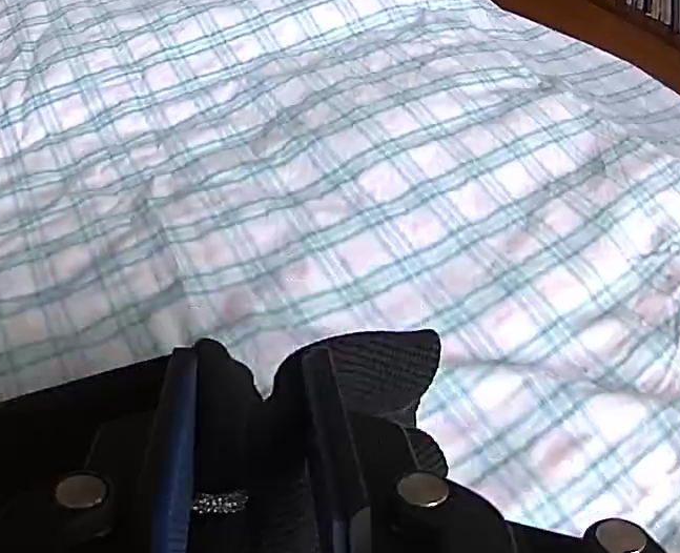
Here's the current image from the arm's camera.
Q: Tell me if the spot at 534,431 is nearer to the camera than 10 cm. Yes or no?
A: No.
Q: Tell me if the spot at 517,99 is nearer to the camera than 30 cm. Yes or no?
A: No.
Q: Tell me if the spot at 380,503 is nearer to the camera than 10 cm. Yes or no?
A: Yes.
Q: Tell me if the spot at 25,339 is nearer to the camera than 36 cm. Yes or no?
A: Yes.
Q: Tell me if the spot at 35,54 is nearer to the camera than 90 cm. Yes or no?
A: Yes.
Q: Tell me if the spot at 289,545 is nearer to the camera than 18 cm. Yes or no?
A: Yes.
